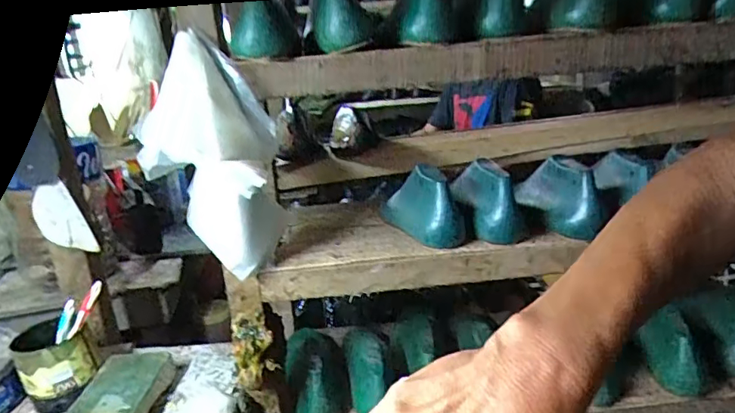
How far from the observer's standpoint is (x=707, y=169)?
342mm

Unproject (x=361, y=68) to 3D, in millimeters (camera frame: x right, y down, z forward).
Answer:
(-7, -163, 617)

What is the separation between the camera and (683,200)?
335 mm

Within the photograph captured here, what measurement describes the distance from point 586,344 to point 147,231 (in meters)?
1.012

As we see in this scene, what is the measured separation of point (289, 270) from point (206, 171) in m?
0.160

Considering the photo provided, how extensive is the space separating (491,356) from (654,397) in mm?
581

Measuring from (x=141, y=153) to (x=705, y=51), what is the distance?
2.129 feet

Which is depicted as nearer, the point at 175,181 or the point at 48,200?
the point at 48,200

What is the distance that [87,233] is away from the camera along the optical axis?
757 mm

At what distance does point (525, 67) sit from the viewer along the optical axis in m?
0.608

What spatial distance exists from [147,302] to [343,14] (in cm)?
68.6

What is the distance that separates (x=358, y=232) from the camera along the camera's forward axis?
808 mm

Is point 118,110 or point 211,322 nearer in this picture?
point 211,322

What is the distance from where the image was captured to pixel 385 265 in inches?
25.89

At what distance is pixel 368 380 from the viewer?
2.378 ft

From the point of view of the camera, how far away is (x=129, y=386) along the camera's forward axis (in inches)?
25.86

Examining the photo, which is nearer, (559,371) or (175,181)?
(559,371)

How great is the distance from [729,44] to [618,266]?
44.3 cm

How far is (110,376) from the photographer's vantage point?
2.240ft

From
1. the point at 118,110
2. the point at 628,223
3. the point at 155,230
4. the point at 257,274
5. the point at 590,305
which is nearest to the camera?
the point at 590,305

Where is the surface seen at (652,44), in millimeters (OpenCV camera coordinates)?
(323, -183, 589)

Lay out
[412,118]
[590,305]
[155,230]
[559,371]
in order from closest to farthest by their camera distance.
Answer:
[559,371], [590,305], [155,230], [412,118]

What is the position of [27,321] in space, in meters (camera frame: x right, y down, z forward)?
(-0.606, 0.206, 0.929)
